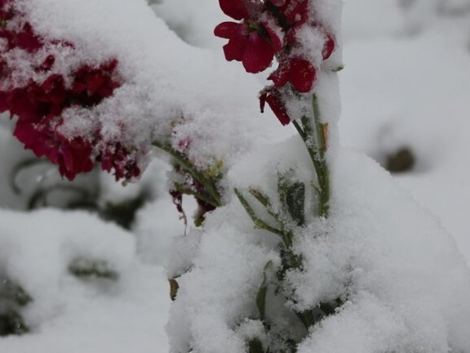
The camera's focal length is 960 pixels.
what depth is the green stem at x=322, y=159 at
No need to be exact. Use a full sentence.
Relative to the camera, the green stem at x=322, y=159 sits at a depth of 50 cm.
please estimate depth for the drooping red blossom at x=272, y=19
No need to be exact. Use a full sentence.
The distance between the lens and the drooping red blossom at x=272, y=19 is 47 cm.
Say the depth of the red flower at x=45, y=91. No need to be exact. Use a full sentence.
Measured from the camera, the red flower at x=45, y=91 is 54 cm away.
Depth to the surface at x=374, y=273, please. No need to be exact. Use a full sentence.
Seen from the camera, the surface at x=374, y=273 lies at a depth of 50 cm.
Depth reading at the surface at x=231, y=118? No need to be exact. Use a full sentence.
From where the picture was taken, the surface at x=231, y=118 is about 57 cm away.
What distance is the surface at x=204, y=131 from the camera at? No need to be exact. Use a full sentence.
The z-distance from the camera to the surface at x=204, y=131 is 55 cm.
Can you tell how far the surface at x=273, y=247 is from the camera? No need to be exact. Use a full sentence.
From the viewpoint of this photo, the surface at x=273, y=247 is 52 cm away.
